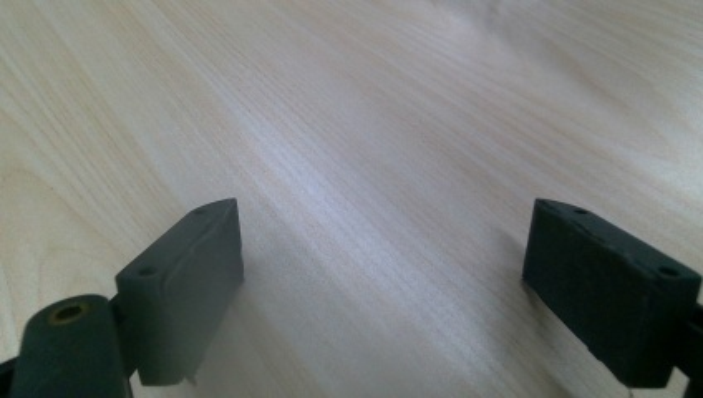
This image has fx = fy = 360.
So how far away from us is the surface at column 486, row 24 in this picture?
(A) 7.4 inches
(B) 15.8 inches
A
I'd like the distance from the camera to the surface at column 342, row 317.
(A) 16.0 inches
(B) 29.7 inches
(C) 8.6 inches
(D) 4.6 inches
D
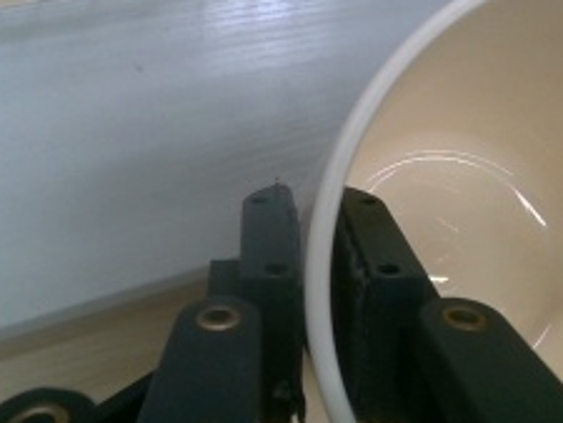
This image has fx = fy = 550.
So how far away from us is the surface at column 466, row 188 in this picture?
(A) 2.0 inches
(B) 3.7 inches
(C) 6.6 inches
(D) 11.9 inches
C
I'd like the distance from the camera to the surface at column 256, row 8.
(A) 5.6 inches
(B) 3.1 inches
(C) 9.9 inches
C
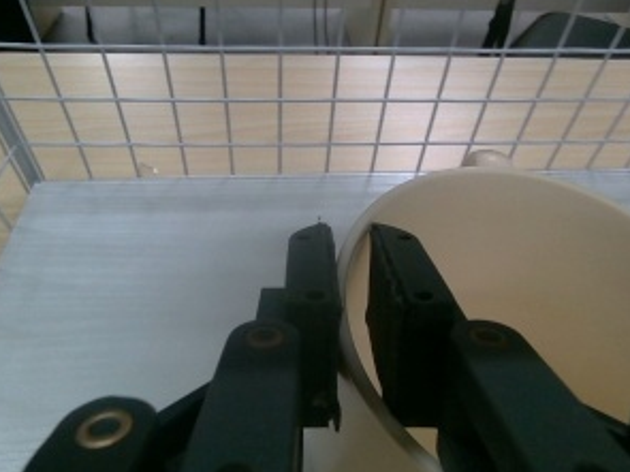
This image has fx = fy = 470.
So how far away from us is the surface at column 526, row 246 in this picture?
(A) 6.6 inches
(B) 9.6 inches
A
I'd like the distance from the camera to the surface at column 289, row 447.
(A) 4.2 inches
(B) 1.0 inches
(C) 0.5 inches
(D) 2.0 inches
D
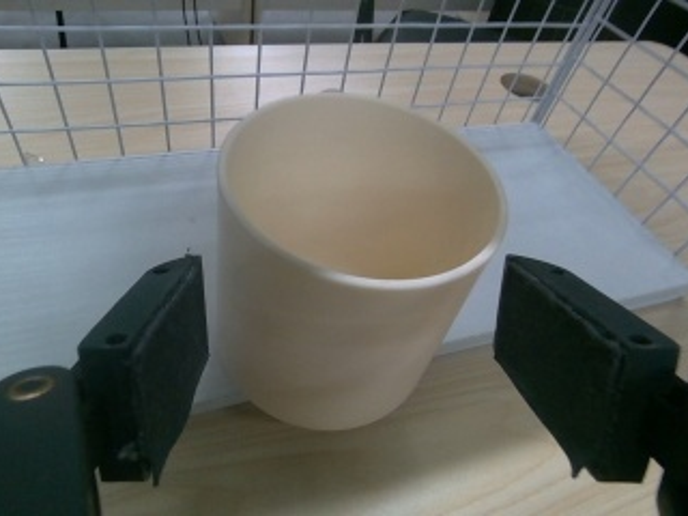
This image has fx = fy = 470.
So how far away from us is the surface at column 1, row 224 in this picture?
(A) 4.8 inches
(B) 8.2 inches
B
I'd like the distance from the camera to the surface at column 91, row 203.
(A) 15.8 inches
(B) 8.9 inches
B
